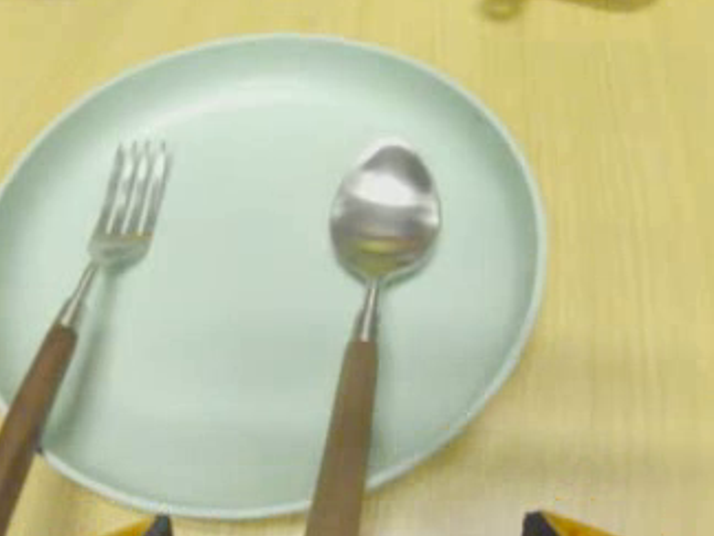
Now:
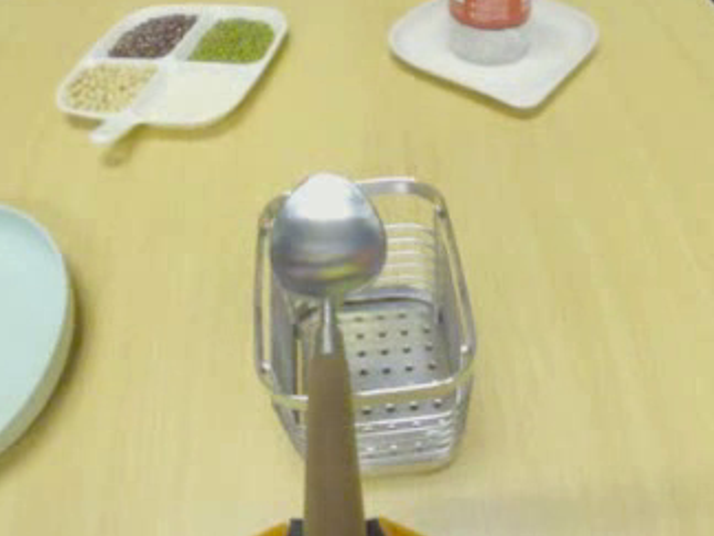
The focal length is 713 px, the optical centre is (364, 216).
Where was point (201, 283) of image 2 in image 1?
[678, 193]
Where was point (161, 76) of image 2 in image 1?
out of view
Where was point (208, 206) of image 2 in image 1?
[654, 94]
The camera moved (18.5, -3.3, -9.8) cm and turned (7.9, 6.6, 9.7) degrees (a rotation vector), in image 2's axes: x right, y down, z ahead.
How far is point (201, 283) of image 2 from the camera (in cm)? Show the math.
Same point in image 1: (678, 193)
Lens distortion: too large to triangulate
Depth by eye ~ 38.1 cm
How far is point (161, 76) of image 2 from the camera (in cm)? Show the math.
Same point in image 1: out of view, so can't triangulate
Depth by eye ~ 50.9 cm
